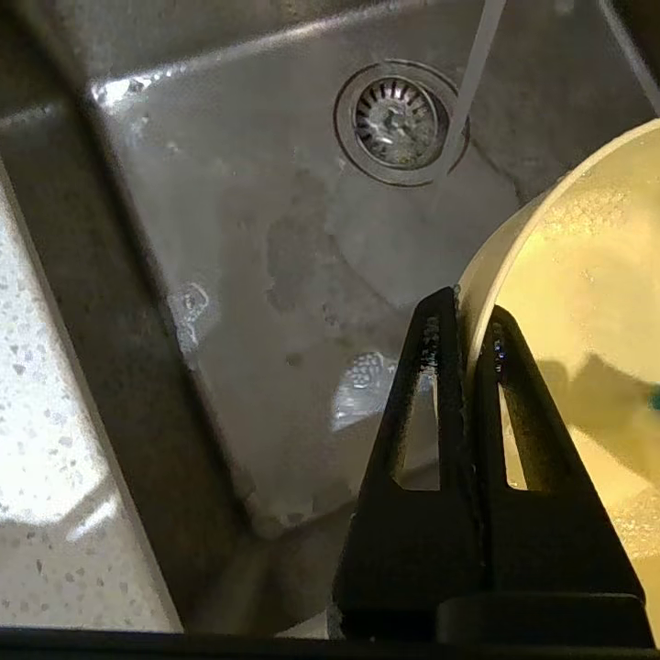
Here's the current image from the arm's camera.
true width of the drain located at (391, 122): 10.4 cm
